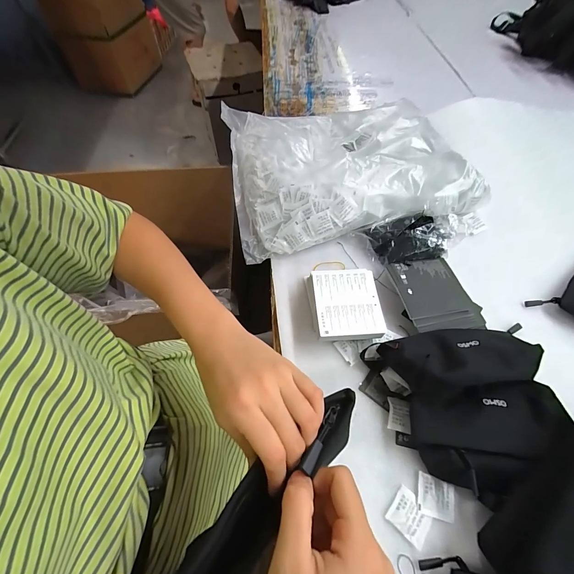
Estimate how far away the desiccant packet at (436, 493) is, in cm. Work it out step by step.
Endpoints: (419, 471), (452, 522)
Physical size ≈ 6.9 cm
Apparent size = √((452 − 419)² + (522 − 471)²) = 61 px
Focal length ≈ 290 px
Distance from the camera = focal length × physical size / apparent size = 290 × 6.9 / 61 = 32.8 cm
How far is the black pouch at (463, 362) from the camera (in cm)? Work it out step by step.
Endpoints: (367, 366), (542, 349)
Physical size ≈ 22.8 cm
Apparent size = √((542 − 367)² + (366 − 349)²) = 176 px
Distance from the camera = focal length × physical size / apparent size = 290 × 22.8 / 176 = 37.6 cm
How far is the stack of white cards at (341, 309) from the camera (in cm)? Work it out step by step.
Endpoints: (310, 305), (381, 306)
Physical size ≈ 10.5 cm
Apparent size = √((381 − 310)² + (306 − 305)²) = 71 px
Distance from the camera = focal length × physical size / apparent size = 290 × 10.5 / 71 = 42.9 cm
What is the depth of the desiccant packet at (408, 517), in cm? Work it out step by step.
Endpoints: (402, 484), (420, 551)
Physical size ≈ 7.5 cm
Apparent size = √((420 − 402)² + (551 − 484)²) = 69 px
Distance from the camera = focal length × physical size / apparent size = 290 × 7.5 / 69 = 31.5 cm
